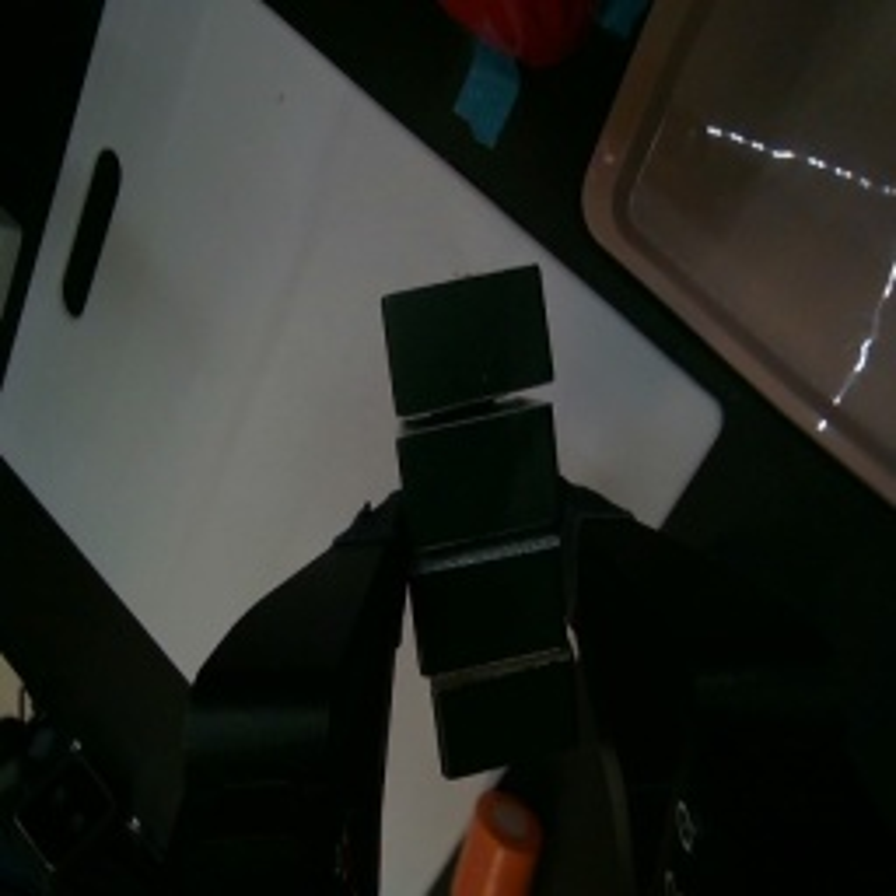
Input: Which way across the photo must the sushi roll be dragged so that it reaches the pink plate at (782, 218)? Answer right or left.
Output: right
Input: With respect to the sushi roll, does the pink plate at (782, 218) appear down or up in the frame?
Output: up
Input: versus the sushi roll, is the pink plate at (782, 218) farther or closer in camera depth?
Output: farther
